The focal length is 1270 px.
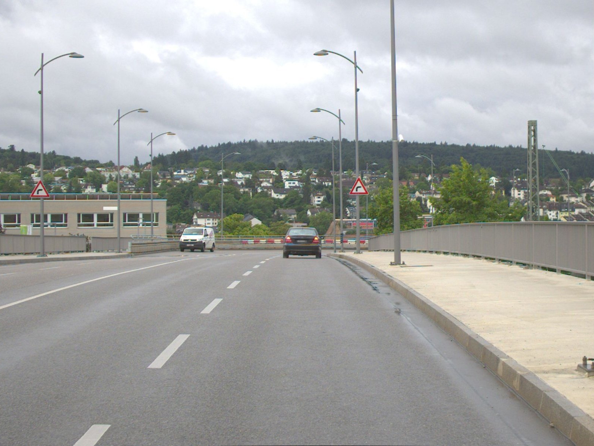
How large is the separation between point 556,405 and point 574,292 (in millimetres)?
10217

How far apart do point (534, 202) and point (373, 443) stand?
70825 millimetres

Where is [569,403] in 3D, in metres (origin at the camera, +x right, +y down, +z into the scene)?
(1.96, 1.29, 9.14)

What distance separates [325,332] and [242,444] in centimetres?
699

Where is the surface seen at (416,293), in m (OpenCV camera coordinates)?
(1.99, 1.16, 21.12)

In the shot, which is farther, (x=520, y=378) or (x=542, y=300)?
(x=542, y=300)

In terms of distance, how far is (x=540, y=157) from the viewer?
70869 millimetres

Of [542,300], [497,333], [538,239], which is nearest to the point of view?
[497,333]

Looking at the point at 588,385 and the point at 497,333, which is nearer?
the point at 588,385

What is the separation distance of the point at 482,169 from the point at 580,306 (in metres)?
62.5

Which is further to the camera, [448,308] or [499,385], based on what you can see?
[448,308]

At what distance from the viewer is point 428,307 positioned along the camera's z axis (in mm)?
18793

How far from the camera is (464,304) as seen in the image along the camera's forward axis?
17529 millimetres

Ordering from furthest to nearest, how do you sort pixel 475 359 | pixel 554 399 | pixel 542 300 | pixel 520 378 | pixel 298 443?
pixel 542 300
pixel 475 359
pixel 520 378
pixel 554 399
pixel 298 443

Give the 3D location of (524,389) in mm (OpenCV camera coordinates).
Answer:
(1814, 1319, 10150)

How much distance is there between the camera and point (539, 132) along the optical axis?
70.9 meters

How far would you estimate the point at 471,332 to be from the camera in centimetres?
1387

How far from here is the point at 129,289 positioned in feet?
71.8

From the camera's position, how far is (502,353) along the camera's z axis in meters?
12.1

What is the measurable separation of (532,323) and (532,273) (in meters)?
9.71

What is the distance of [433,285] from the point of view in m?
21.4

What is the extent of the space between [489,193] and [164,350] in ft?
215

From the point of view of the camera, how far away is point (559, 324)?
47.2ft
